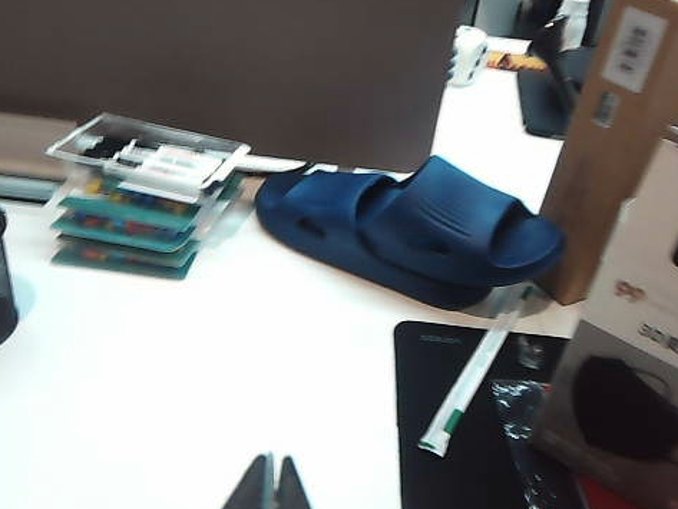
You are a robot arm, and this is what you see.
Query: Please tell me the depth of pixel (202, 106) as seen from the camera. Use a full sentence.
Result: Looking through the camera, pixel (202, 106) is about 760 mm away.
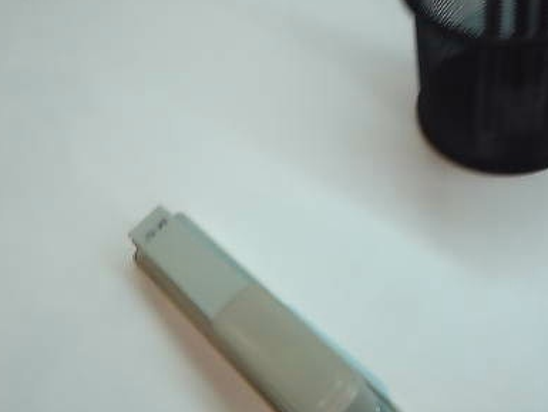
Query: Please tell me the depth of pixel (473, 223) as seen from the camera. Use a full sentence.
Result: Looking through the camera, pixel (473, 223) is about 307 mm away.
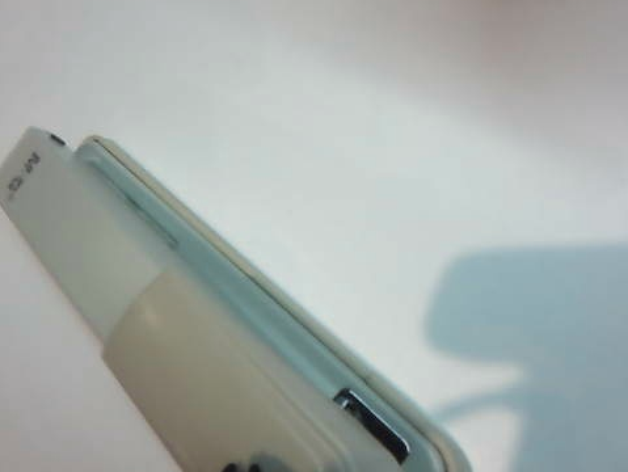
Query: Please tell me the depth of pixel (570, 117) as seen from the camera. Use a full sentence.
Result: Looking through the camera, pixel (570, 117) is about 144 mm away.
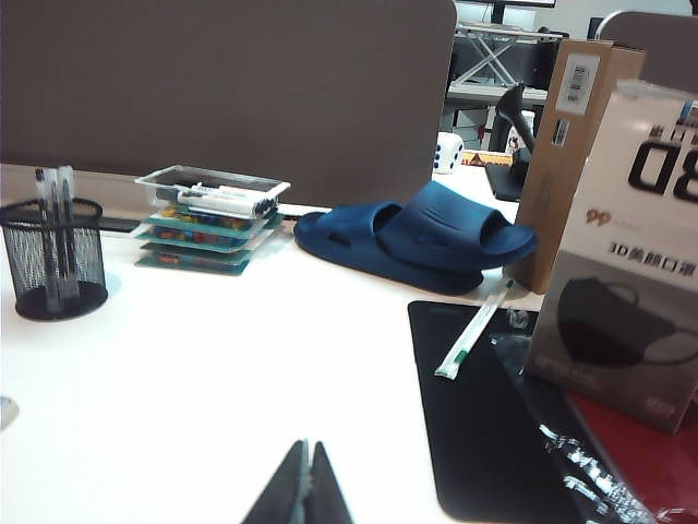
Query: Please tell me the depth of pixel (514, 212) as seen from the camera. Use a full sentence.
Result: Looking through the camera, pixel (514, 212) is about 938 mm away.
